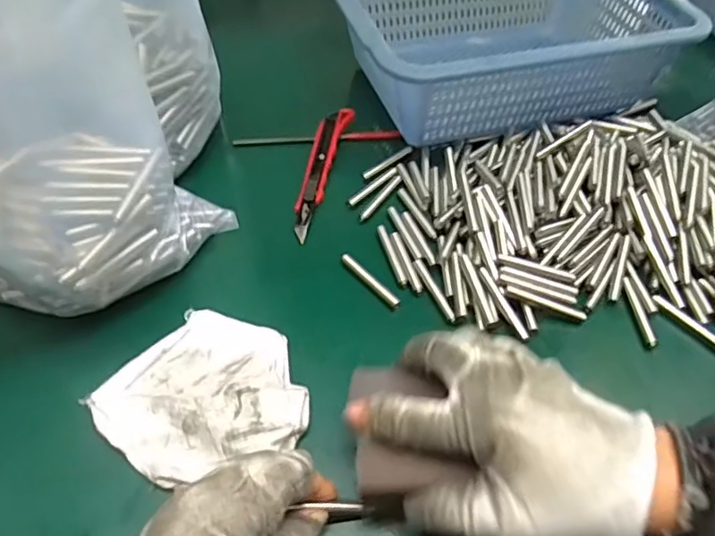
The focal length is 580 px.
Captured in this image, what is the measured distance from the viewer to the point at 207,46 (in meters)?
0.462

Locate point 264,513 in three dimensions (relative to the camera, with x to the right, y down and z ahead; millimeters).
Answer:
(-40, 107, 254)

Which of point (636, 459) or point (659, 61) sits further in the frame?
point (659, 61)

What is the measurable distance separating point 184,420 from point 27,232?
0.466ft

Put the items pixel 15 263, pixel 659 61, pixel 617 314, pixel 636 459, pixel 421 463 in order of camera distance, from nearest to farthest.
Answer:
pixel 636 459 → pixel 421 463 → pixel 15 263 → pixel 617 314 → pixel 659 61

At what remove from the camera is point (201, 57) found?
45.4 centimetres

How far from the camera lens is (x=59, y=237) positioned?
359 millimetres

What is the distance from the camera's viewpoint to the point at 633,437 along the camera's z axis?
9.90 inches

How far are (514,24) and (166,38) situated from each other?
0.389 metres

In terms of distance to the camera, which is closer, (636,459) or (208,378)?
(636,459)

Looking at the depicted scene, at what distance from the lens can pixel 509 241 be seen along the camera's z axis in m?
0.423

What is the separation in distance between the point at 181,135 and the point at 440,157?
213 millimetres

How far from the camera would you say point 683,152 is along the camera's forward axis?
0.461 meters

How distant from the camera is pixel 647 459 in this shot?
24.3cm

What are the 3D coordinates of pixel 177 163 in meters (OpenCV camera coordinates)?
(-0.142, -0.083, 0.476)

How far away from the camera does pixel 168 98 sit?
0.435 m

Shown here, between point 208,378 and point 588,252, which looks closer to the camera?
point 208,378

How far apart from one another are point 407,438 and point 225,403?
0.114 metres

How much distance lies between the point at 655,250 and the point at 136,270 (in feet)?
1.182

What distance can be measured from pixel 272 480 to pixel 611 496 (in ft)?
0.489

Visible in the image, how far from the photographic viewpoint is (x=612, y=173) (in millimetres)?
456

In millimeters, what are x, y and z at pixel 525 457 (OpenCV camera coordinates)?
(74, 83, 247)

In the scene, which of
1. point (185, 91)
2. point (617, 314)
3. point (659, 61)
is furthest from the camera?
point (659, 61)
